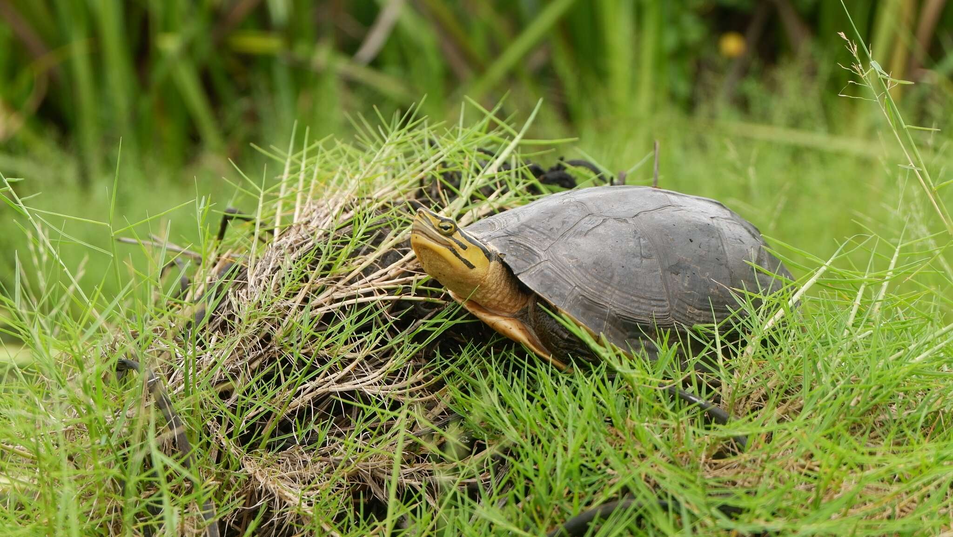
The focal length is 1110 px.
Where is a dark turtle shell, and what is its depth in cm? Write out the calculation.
Location: (634, 257)
Opposite edges: (465, 228), (788, 274)
Span in the image = √((788 - 465)² + (274 - 228)²) = 326 px
True span ≈ 18.0 cm
Distance from the camera = focal length × true span / span in the image = 1110 × 18.0 / 326 = 61.3 cm
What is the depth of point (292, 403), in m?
0.567
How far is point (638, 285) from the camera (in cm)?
60.4
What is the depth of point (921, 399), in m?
0.552
